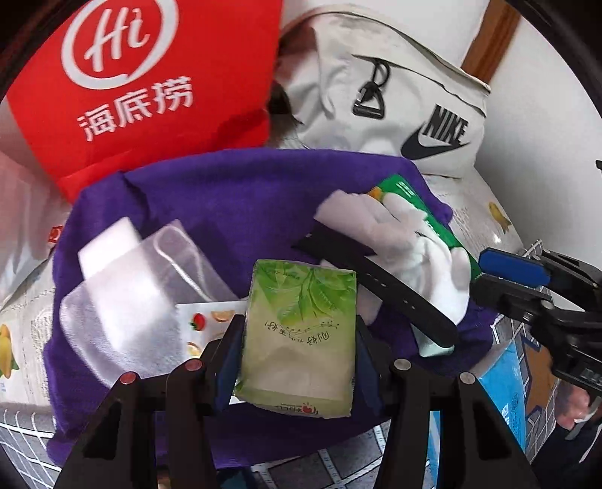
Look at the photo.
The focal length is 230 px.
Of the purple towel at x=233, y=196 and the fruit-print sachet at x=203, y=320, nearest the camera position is the fruit-print sachet.
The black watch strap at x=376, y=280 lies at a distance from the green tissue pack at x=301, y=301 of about 6.6 cm.
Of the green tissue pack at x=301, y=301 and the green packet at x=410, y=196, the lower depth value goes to the green tissue pack.
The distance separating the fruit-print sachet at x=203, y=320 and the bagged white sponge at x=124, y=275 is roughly 5.8 cm.
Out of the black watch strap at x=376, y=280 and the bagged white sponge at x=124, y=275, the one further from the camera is the black watch strap.
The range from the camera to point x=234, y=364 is 8.7 cm.
